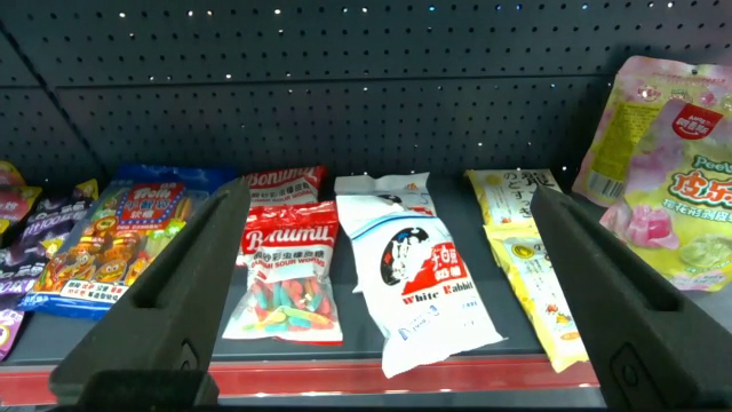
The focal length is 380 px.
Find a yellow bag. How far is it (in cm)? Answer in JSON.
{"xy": [517, 246], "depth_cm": 47.6}
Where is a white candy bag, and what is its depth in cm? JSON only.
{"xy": [428, 313], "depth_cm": 39.2}
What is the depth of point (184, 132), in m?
0.530
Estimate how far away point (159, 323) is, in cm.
7.3
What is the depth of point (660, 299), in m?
0.082
